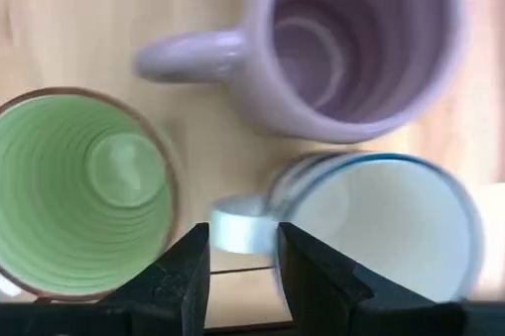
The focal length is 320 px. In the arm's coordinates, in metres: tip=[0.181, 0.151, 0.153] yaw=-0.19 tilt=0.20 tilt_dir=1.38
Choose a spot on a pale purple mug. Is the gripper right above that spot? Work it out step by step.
Pale purple mug: pixel (361, 62)
Going straight down, the gripper lands at: (231, 178)
Offset right in the image ~ 0.071 m
Offset up in the image ~ 0.073 m
Image right, in the arm's axes = (cos(yaw), sin(yaw)) = (cos(-0.19), sin(-0.19)) = (0.982, -0.189)
Image up, in the arm's axes = (-sin(yaw), cos(yaw)) = (0.189, 0.982)
Move = offset right * image right + offset up * image up = 0.071 * (0.982, -0.189) + 0.073 * (0.189, 0.982) = (0.084, 0.058) m
Goal = tip + move = (0.181, 0.151) + (0.084, 0.058) = (0.265, 0.209) m
Length of the move = sqrt(0.084**2 + 0.058**2) = 0.102 m
Lined up (within 0.02 m)? 0.102 >= 0.02, so no
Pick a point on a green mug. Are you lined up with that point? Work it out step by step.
Green mug: pixel (105, 170)
Going straight down, the gripper lands at: (231, 178)
Offset right in the image ~ -0.088 m
Offset up in the image ~ 0.007 m
Image right, in the arm's axes = (cos(yaw), sin(yaw)) = (cos(-0.19), sin(-0.19)) = (0.982, -0.189)
Image up, in the arm's axes = (-sin(yaw), cos(yaw)) = (0.189, 0.982)
Move = offset right * image right + offset up * image up = -0.088 * (0.982, -0.189) + 0.007 * (0.189, 0.982) = (-0.085, 0.024) m
Goal = tip + move = (0.181, 0.151) + (-0.085, 0.024) = (0.096, 0.175) m
Length of the move = sqrt((-0.085)**2 + 0.024**2) = 0.088 m
Lined up (within 0.02 m)? 0.088 >= 0.02, so no
